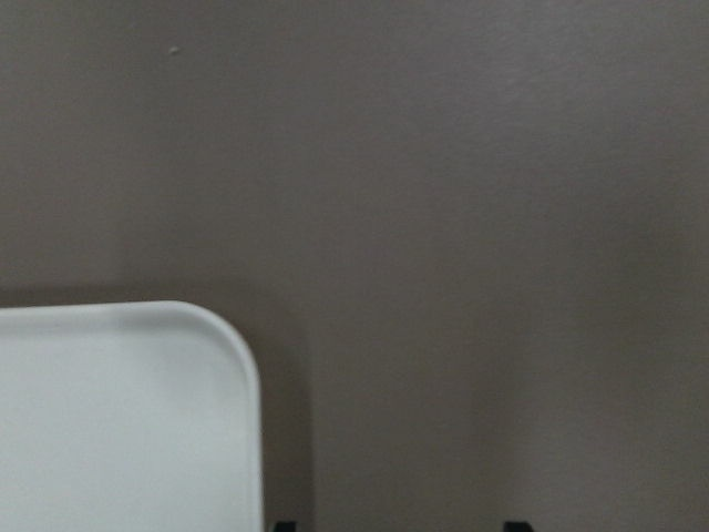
1. The spot at [487, 172] from the spot at [307, 104], distance, in inches? Digits only.
2.9
2. Range to the spot at [403, 96], in inches? Digits only.
7.6
3. Taking depth into account, what's the distance between the spot at [490, 297] and the spot at [586, 464], in inches? Digits only.
2.7
4. Give me the depth of the spot at [671, 264]. I need it in inches. Digits only.
7.1
5. Give me the depth of the spot at [586, 464]. I need it in inches. Digits only.
7.2
6. How far off is the spot at [307, 104] from whoever took this picture, in inches? Digits only.
7.8
7. camera to the spot at [398, 390] distance pls
I need it in inches. Digits only.
7.6
8. Tell me the distance from the viewpoint to the spot at [487, 172]. I need it in inches. Digits only.
7.5
